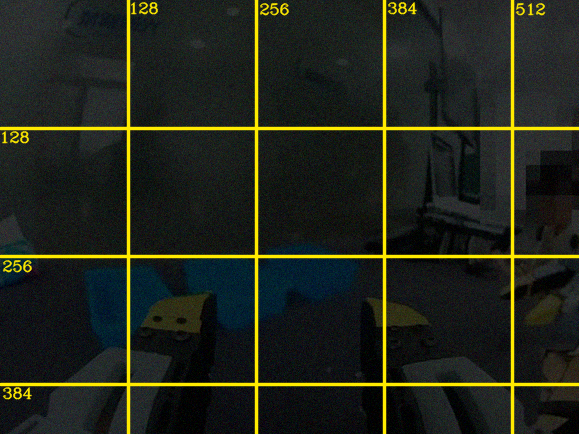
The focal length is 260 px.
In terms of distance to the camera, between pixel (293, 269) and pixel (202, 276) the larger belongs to pixel (293, 269).
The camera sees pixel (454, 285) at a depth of 49.5 centimeters.
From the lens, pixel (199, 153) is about 54.2 centimeters away.
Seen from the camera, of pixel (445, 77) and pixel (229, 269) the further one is pixel (445, 77).
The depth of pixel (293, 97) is 66.8 centimeters.
